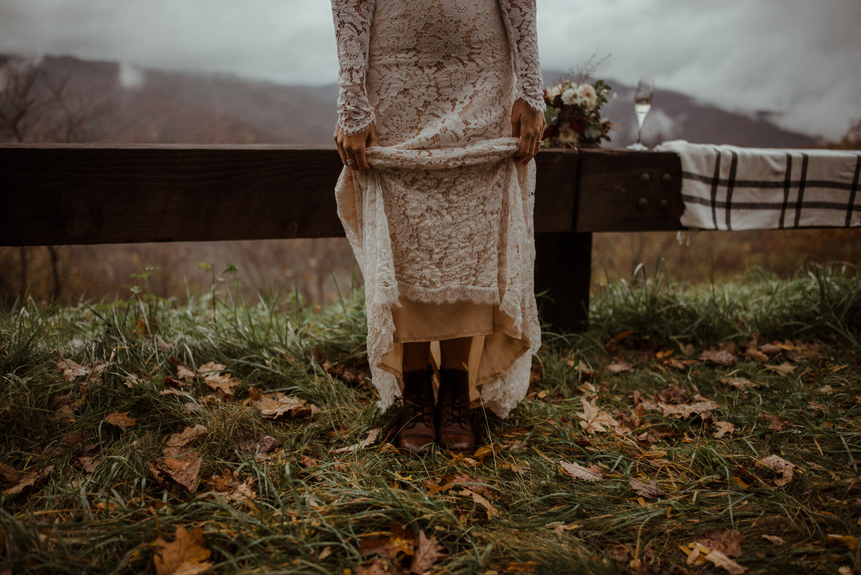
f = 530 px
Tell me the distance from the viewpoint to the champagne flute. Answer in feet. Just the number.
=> 6
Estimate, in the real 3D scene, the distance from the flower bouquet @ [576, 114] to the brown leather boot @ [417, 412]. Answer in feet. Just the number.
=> 3
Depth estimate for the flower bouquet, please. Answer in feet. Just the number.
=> 5
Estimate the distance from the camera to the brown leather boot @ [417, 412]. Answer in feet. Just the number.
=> 4
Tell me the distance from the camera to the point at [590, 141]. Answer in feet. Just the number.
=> 6
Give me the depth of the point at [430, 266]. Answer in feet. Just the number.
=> 4
